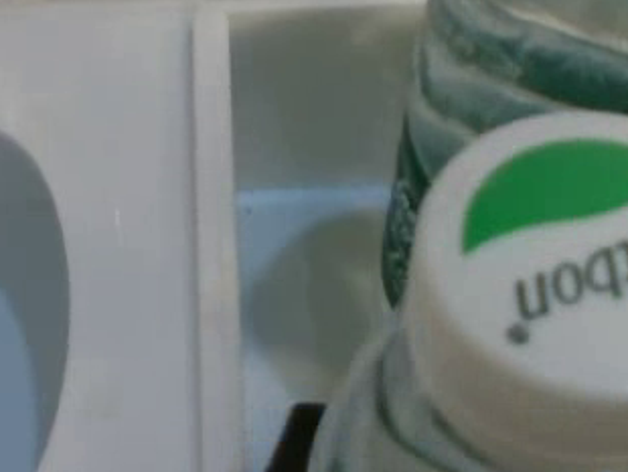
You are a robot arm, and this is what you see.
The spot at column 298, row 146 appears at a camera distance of 31.4 centimetres.
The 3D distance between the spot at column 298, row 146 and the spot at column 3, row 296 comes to 8.5 centimetres.
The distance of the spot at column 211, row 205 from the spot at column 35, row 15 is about 6.3 centimetres.
